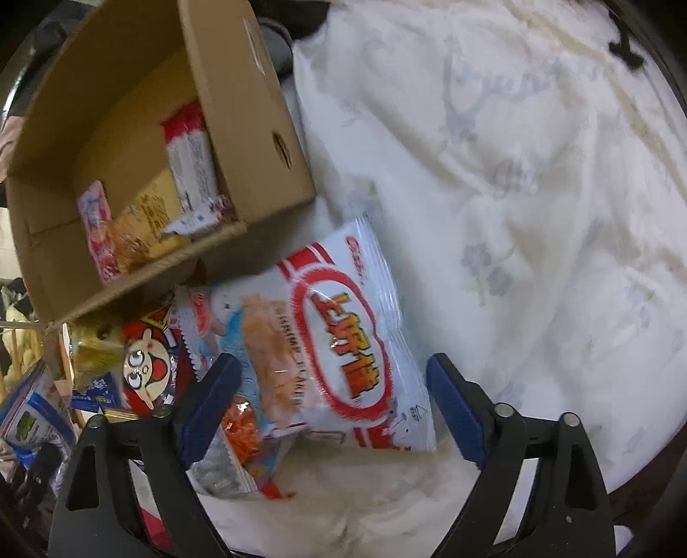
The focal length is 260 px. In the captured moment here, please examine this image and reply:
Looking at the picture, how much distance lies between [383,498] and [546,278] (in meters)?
0.151

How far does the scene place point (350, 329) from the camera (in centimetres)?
10.4

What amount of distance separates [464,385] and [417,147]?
123 millimetres

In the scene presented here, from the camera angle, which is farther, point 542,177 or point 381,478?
point 381,478

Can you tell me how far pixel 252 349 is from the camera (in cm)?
10.3

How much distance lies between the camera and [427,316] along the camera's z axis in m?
0.125

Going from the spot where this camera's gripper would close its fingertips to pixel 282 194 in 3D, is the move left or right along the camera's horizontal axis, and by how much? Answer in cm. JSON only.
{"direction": "left", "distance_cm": 2.1}

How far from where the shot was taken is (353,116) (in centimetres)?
14.3

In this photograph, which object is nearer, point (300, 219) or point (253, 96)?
point (253, 96)

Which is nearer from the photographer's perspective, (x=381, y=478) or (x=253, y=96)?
(x=253, y=96)

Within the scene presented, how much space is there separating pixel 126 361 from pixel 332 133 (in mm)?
188

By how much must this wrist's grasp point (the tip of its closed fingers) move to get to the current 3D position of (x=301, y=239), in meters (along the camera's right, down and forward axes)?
(-0.019, -0.063, 0.022)

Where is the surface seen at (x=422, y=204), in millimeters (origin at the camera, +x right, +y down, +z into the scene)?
(47, -42, 128)

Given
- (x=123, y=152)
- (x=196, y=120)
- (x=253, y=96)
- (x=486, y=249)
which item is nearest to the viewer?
(x=253, y=96)

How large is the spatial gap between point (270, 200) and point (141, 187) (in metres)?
0.172

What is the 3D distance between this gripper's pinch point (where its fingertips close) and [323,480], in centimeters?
8.7

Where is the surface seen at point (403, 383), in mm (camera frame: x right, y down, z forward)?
(30, 41, 103)

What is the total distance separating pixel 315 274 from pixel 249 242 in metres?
0.074

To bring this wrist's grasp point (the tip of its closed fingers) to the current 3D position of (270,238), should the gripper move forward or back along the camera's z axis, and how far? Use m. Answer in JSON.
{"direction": "forward", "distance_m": 0.028}

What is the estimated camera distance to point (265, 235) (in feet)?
0.520

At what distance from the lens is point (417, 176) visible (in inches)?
5.10

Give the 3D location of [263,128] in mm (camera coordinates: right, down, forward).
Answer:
(-30, -67, 96)

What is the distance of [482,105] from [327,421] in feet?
0.616

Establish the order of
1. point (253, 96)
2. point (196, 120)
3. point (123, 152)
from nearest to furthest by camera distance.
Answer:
point (253, 96) → point (196, 120) → point (123, 152)

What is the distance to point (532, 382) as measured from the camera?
0.102m

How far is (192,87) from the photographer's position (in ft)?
0.451

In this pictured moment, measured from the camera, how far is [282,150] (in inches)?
4.50
